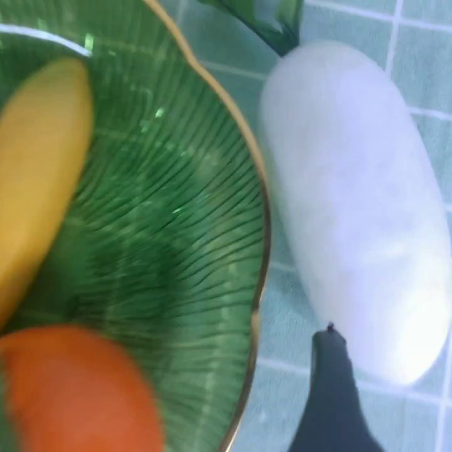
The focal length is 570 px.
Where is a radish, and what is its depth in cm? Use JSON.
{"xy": [354, 206], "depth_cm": 20.5}
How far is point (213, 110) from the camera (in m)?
0.217
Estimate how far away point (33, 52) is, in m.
0.233
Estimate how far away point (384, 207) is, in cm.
20.4
